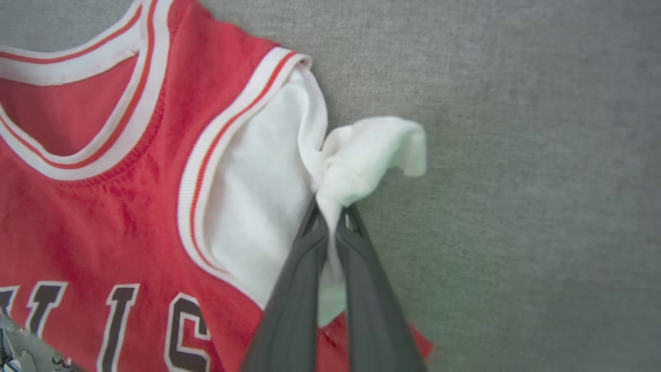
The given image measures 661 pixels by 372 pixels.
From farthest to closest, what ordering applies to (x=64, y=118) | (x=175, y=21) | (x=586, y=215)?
(x=64, y=118) > (x=175, y=21) > (x=586, y=215)

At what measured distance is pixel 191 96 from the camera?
0.392ft

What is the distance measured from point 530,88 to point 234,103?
124 millimetres

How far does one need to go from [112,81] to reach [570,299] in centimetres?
24.4

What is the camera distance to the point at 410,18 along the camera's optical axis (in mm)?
108

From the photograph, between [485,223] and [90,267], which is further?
[90,267]

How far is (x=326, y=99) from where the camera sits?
0.115m

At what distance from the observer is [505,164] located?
0.334ft

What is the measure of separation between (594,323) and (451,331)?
0.193ft

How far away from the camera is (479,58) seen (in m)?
0.103

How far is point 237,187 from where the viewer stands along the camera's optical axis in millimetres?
104

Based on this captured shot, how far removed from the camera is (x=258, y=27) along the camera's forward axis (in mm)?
121

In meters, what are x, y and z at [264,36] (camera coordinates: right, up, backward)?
(-0.031, 0.070, -0.120)

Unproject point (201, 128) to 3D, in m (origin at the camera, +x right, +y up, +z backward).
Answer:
(-0.058, 0.025, -0.114)

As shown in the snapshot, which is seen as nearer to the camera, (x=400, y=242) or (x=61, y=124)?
(x=400, y=242)

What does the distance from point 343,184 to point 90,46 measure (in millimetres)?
174

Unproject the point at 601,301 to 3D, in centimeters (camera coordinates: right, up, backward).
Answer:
(11.4, -4.9, -9.8)

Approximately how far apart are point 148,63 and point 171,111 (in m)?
0.030

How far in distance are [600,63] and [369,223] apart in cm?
11.4

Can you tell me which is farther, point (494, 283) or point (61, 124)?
point (61, 124)

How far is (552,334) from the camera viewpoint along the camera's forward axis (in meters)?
0.102

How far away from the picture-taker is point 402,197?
11.0 cm

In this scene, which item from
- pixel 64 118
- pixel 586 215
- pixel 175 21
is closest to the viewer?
pixel 586 215
